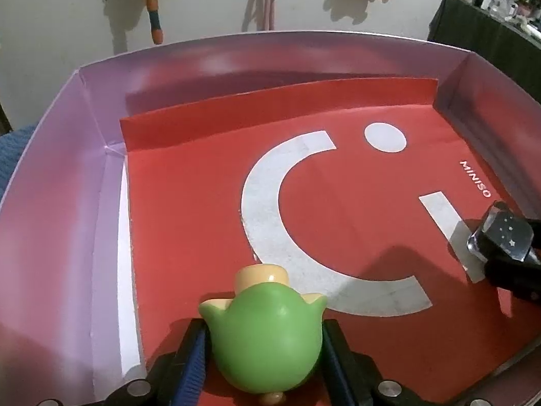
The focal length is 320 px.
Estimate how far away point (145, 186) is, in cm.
18.1
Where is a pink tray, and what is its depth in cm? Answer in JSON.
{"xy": [24, 279], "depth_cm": 9.1}
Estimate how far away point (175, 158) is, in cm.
19.3
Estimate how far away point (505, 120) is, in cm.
18.4
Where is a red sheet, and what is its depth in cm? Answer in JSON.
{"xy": [188, 228], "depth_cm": 16.4}
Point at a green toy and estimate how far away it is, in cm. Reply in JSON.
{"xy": [265, 346], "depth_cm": 9.6}
